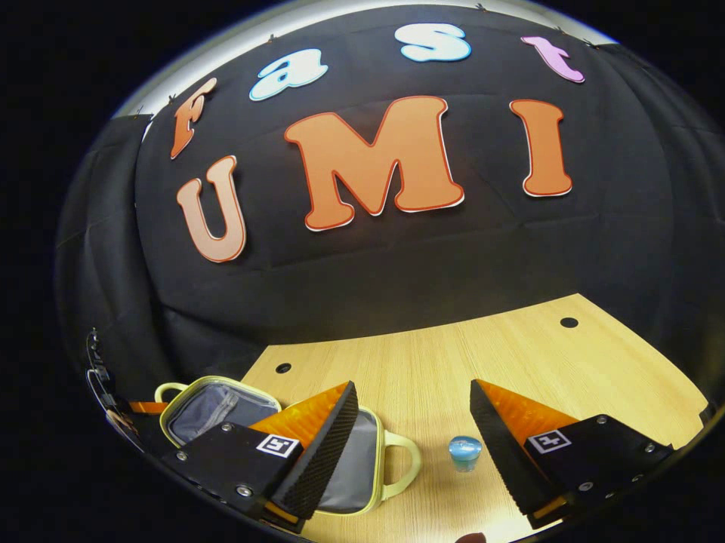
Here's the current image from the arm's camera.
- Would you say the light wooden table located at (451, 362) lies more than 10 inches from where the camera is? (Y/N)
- Y
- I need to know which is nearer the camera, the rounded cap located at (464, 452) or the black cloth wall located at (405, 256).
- the rounded cap
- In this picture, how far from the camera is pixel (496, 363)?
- approx. 18.2 inches
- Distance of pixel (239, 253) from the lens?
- approx. 24.1 inches
